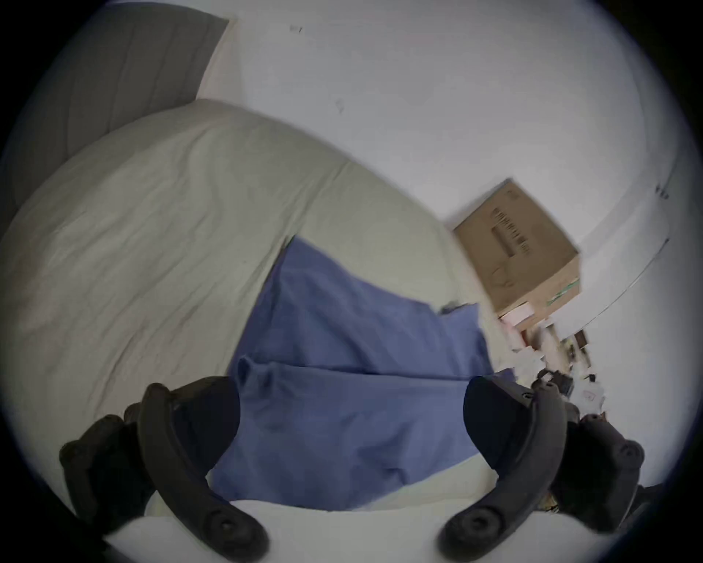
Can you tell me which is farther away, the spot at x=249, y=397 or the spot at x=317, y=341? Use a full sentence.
Depth comparison of the spot at x=249, y=397 and the spot at x=317, y=341: the farther is the spot at x=317, y=341.

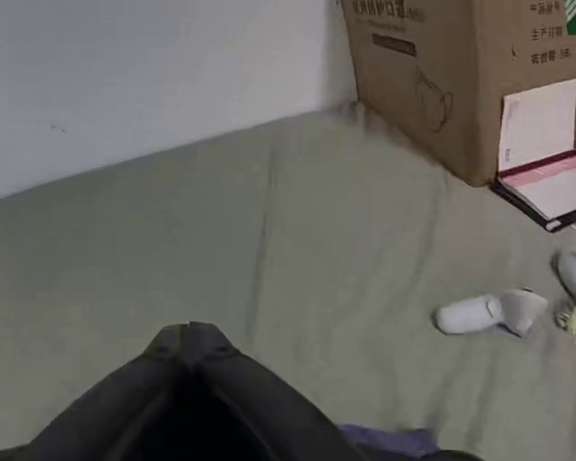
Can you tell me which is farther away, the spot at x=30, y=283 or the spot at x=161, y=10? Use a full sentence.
Depth comparison of the spot at x=30, y=283 and the spot at x=161, y=10: the farther is the spot at x=161, y=10.

